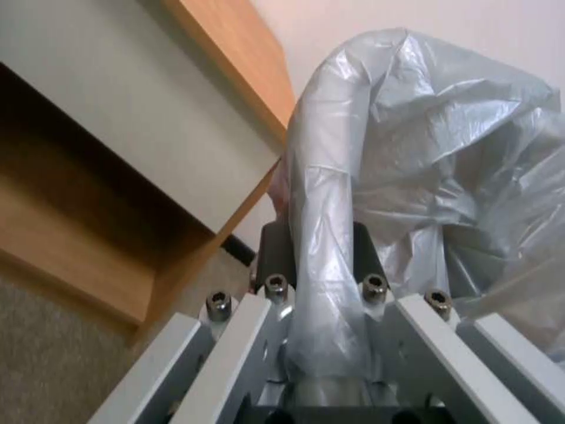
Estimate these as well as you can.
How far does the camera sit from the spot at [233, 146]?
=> Depth: 13.2 inches.
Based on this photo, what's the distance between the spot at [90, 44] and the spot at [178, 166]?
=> Around 4.8 inches, point to point.
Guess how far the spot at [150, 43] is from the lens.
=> Its depth is about 10.8 inches.
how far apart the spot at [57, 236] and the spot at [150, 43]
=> They're about 12.8 inches apart.
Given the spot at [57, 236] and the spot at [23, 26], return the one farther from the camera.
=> The spot at [57, 236], it's more distant.
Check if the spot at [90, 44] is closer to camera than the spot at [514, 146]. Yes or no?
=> no
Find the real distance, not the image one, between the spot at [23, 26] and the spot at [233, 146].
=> About 8.1 inches apart.
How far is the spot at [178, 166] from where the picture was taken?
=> The camera is 13.4 inches from the spot at [178, 166].
